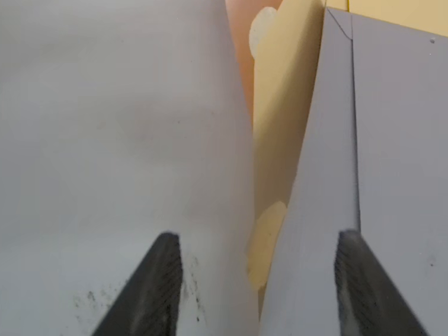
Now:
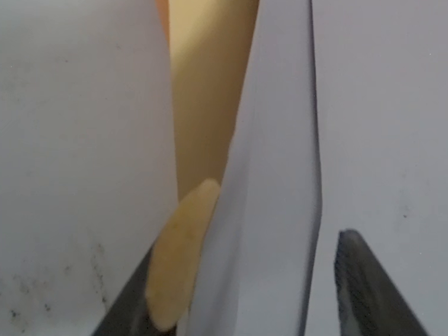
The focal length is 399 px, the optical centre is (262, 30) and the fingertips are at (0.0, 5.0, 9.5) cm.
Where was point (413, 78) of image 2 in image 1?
[438, 150]
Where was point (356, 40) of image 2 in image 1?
[390, 116]
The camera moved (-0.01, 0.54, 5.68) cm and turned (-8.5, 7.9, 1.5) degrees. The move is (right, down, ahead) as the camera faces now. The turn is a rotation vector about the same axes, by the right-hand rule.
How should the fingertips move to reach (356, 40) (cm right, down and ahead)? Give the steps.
In image 1: (390, 116)
Lens distortion: small
Without the rotation = (390, 116) rotated by (8.5, -7.9, -1.5) degrees = (331, 51)
Shift in x = 331 − 356 = -25 px
Pixels from centre = 331 − 262 = 69 px
Depth = (focal length × move right − pixels from centre × move ahead) / shift = (399 × (-0.01) − 69 × 5.68) / (-25) = (-3.99 − 391.92) / (-25) = -395.91 / (-25) = 15.8 cm
Right of the camera = (x − centre x) × depth / focal length = (356 − 262) × 15.8 / 399 = 3.7 cm
Down from the camera = (y − centre y) × depth / focal length = (40 − 30) × 15.8 / 399 = 0.4 cm
Offset = (right, down, depth) − fingertips = (3.7, 0.4, 15.8) − (0.0, 5.0, 9.5) = (3.7, -4.6, 6.3) cm
Would the fingertips close on that exact spot? no
